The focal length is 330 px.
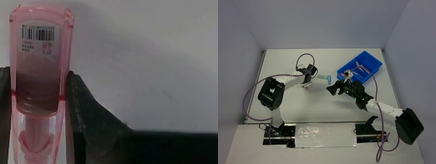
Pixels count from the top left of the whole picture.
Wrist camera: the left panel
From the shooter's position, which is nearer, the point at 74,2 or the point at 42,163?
the point at 42,163

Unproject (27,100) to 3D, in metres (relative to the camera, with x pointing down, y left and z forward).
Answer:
(0.008, 0.035, 0.141)

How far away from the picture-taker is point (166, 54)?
0.202 metres

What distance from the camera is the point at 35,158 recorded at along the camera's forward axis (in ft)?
0.513

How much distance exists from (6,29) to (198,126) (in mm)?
134

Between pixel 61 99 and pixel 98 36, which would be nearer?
pixel 61 99

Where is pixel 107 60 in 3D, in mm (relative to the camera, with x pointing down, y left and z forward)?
(-13, 1, 197)

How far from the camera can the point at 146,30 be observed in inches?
7.64

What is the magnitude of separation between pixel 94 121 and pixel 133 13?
0.111 m

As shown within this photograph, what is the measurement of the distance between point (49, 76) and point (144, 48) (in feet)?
0.259

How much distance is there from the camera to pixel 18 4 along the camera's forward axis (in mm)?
174

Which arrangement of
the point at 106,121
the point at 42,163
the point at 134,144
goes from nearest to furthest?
the point at 134,144, the point at 106,121, the point at 42,163

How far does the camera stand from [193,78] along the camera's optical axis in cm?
21.2

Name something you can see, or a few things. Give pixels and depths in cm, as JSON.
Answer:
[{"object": "pink highlighter", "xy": [40, 48], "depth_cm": 12.8}]

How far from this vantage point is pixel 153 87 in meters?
0.210

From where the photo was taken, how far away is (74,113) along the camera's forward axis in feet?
0.318

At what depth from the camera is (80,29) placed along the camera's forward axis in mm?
187

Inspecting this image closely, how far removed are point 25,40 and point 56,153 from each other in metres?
0.062
